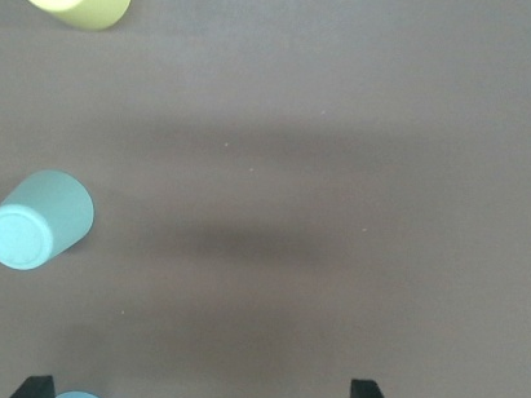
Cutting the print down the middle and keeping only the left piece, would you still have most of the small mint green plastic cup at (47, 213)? Yes.
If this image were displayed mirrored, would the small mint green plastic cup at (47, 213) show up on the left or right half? Right.
